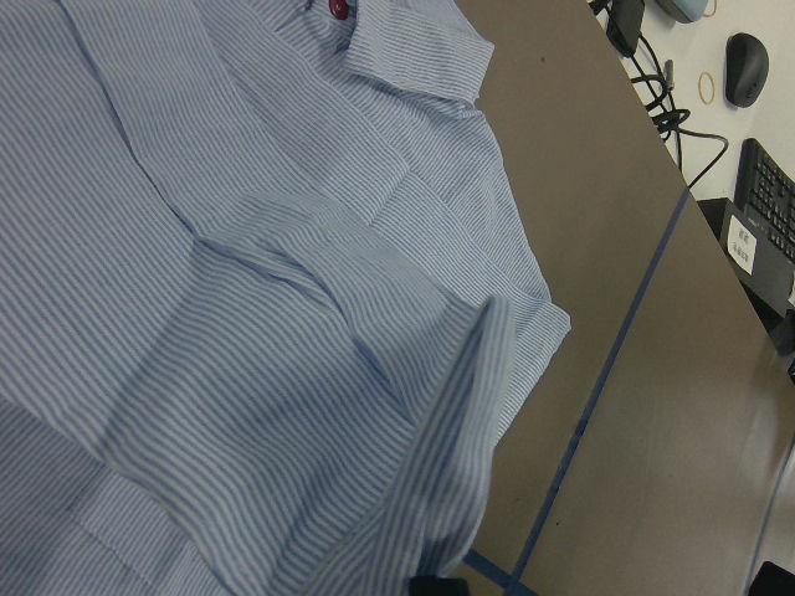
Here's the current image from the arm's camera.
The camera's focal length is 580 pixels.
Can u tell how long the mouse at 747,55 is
It's about 10.2 cm long.

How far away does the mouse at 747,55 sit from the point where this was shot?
About 82.5 cm from the camera.

